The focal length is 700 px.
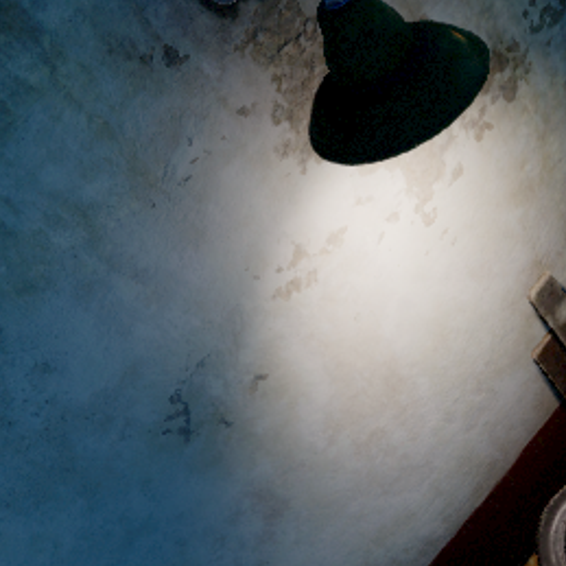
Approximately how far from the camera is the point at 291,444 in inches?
105

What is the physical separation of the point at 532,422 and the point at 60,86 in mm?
2834

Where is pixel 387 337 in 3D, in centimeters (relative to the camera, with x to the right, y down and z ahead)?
(40, 21, 274)

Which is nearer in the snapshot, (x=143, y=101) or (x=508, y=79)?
(x=143, y=101)

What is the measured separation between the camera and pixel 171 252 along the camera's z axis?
81.5 inches

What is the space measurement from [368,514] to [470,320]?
0.95 meters

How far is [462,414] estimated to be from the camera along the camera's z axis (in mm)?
3203

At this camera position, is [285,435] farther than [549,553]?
No

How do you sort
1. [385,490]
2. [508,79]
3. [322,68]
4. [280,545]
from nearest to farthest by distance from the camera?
[322,68] < [508,79] < [280,545] < [385,490]

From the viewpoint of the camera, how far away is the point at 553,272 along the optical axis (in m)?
3.19

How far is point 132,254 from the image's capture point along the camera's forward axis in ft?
6.56

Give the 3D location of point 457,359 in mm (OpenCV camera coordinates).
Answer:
(742, 321, 3035)

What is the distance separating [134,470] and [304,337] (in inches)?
28.6

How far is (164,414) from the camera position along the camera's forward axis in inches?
89.8

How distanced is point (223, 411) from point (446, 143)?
1.24 m

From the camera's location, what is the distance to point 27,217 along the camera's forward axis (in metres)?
1.79

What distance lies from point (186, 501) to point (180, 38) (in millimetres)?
1556

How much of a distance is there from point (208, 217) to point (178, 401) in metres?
0.62

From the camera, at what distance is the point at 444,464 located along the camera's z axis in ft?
10.7

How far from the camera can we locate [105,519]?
2.31 metres

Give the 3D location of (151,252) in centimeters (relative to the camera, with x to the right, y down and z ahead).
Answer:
(-39, -9, 203)

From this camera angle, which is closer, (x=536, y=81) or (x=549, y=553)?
(x=536, y=81)

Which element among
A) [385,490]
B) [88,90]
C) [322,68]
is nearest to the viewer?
[88,90]
